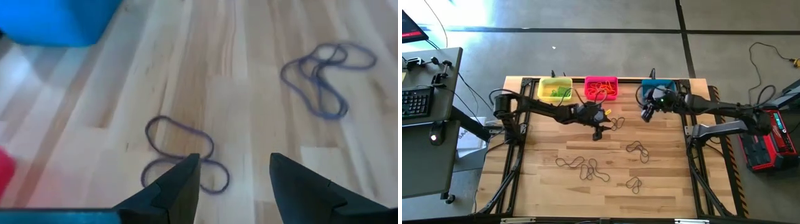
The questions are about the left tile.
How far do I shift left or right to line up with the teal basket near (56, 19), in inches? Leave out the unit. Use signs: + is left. +7.4
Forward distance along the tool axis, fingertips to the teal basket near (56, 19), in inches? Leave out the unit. 6.6
